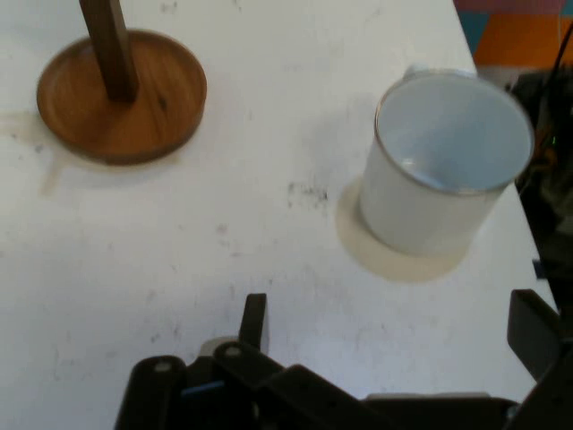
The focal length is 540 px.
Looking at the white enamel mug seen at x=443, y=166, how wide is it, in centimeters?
9.1 cm
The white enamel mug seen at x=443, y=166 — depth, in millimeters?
460 mm
